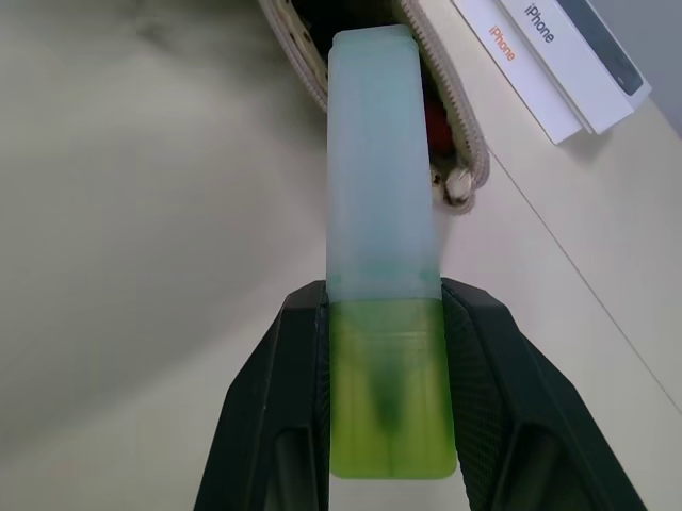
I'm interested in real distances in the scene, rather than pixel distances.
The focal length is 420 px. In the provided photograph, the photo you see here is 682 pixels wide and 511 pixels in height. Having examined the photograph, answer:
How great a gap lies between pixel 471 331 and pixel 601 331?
0.808ft

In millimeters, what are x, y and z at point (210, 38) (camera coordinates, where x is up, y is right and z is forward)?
(95, -55, 183)

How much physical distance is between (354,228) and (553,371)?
4.6 cm

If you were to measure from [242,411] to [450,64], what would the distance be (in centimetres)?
11.0

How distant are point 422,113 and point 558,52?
274mm

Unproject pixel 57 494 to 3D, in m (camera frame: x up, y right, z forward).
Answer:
(-0.058, -0.068, 0.101)

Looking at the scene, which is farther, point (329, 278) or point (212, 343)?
point (212, 343)

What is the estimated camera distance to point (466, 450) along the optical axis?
2.89 inches

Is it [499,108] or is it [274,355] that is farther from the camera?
[499,108]

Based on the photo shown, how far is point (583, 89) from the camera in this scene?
0.308m

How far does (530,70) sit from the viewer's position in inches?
12.90

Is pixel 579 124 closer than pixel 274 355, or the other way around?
pixel 274 355

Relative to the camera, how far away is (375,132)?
10.0cm

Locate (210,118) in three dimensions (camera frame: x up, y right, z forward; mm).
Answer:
(54, -50, 167)

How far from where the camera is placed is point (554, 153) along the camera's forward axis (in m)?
0.330

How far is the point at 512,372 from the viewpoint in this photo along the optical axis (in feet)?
0.205

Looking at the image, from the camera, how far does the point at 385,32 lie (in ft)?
0.374

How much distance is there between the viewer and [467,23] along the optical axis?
342 millimetres

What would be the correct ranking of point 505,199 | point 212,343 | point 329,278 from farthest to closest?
point 505,199 → point 212,343 → point 329,278

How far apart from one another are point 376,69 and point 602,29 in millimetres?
338

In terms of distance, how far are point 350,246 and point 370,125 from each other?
3.2 cm

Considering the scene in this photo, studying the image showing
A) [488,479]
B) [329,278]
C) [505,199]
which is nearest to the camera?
[488,479]

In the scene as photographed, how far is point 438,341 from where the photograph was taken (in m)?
0.081
